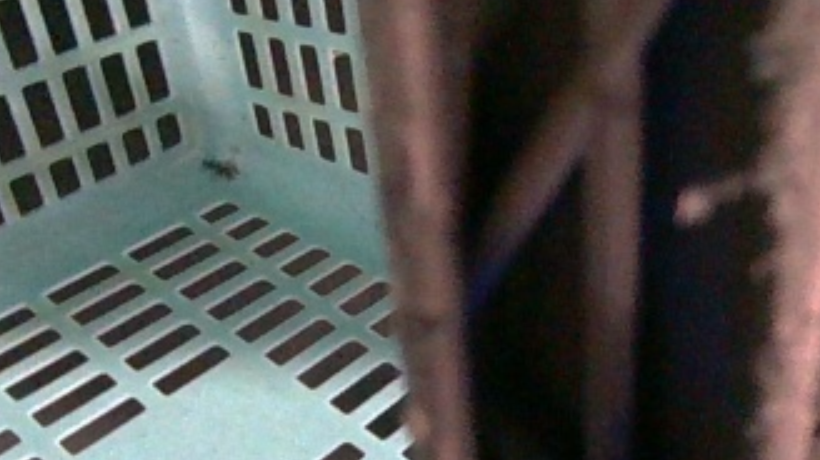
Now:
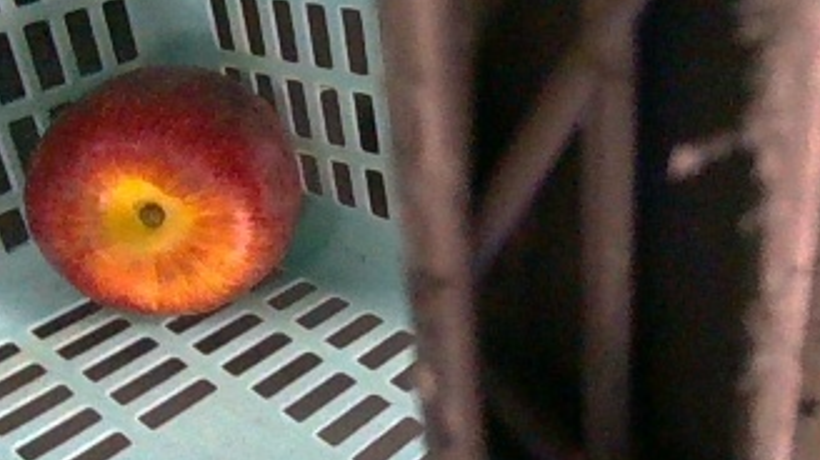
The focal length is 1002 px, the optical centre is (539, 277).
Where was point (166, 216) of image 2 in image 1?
moved
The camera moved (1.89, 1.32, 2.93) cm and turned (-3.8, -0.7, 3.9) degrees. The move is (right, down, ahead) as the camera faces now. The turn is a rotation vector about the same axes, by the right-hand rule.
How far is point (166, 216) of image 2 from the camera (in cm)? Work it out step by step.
Same point in image 1: it moved, so can't triangulate
Estimated depth ≈ 28.5 cm
